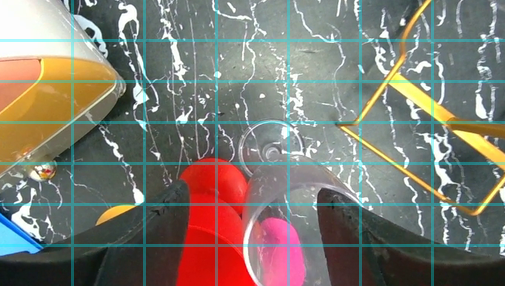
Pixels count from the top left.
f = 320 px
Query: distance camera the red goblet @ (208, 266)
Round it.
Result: ~9 in.
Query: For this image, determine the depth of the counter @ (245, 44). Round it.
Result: ~12 in.
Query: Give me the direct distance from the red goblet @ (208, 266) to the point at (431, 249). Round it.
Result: ~7 in.
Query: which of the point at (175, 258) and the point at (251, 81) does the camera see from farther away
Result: The point at (251, 81).
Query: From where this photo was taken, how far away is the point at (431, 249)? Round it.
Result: ~3 in.
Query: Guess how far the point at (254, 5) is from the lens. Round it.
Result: ~12 in.
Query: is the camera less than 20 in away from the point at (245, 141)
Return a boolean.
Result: True
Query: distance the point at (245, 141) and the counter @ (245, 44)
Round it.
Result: ~4 in.
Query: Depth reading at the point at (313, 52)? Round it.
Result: ~12 in.
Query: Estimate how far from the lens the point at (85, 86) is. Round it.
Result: ~8 in.
